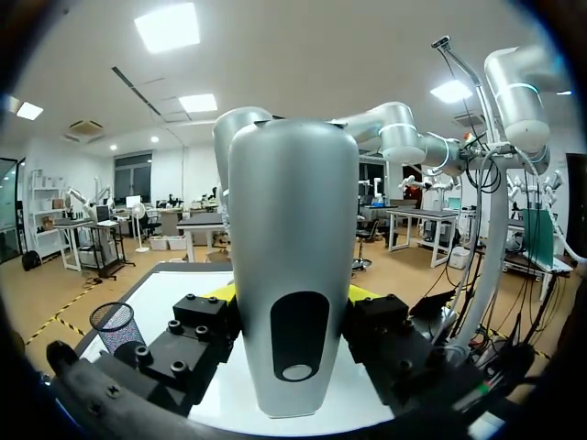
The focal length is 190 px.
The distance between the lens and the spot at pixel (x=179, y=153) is 4.650 m.
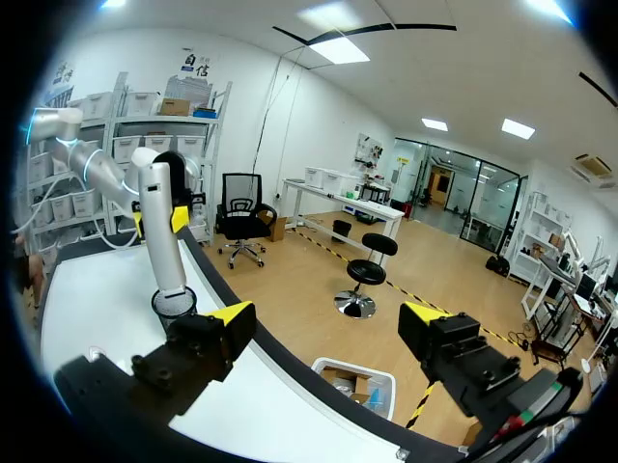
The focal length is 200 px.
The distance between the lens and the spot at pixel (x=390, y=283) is 2.154 m.
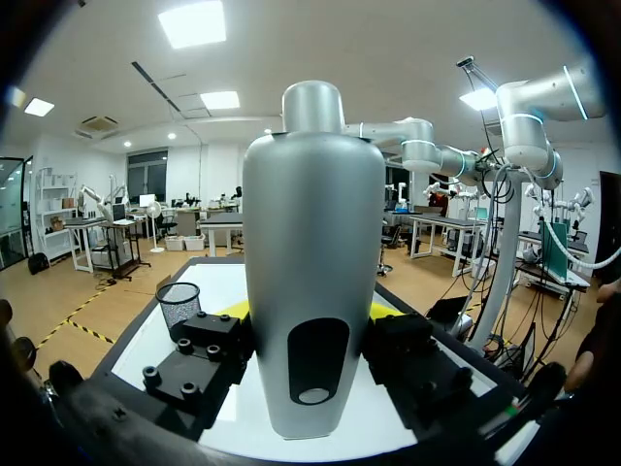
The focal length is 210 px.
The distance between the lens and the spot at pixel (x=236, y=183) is 4.973 m.
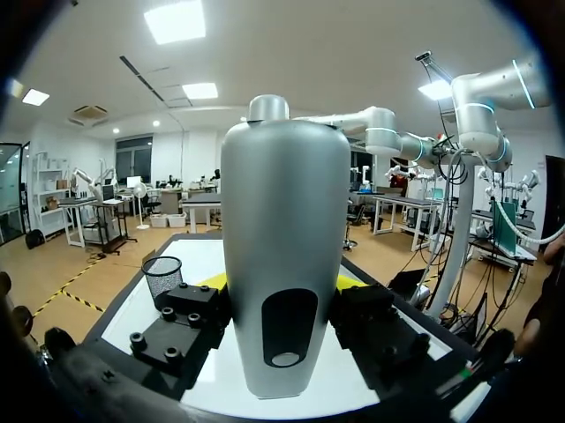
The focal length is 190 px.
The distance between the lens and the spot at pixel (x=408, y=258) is 2.148 m.
